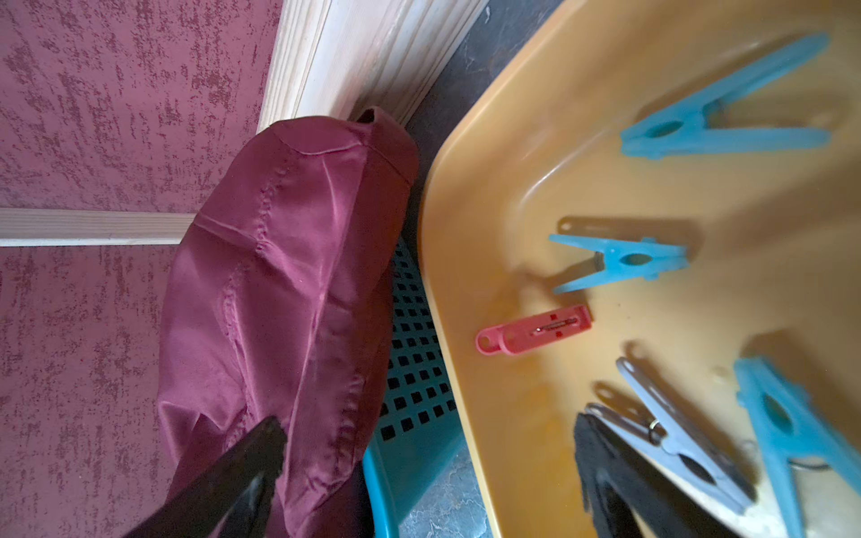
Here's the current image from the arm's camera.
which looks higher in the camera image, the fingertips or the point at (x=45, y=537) The fingertips are higher in the camera image.
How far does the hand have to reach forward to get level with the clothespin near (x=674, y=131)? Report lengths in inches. 2.6 inches along the approach axis.
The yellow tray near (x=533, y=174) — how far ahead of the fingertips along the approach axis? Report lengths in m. Roughly 0.104 metres.
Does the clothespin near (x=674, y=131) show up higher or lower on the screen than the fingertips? The clothespin near (x=674, y=131) is higher in the picture.
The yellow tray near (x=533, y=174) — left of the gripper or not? No
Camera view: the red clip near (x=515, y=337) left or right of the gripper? Hmm, right.
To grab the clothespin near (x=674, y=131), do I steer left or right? For the clothespin near (x=674, y=131), it's right.
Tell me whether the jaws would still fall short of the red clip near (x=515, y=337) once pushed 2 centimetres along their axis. Yes
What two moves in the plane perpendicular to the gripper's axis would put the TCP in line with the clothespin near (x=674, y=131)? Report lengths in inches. The gripper should go 3.8 inches right and 3.1 inches up.
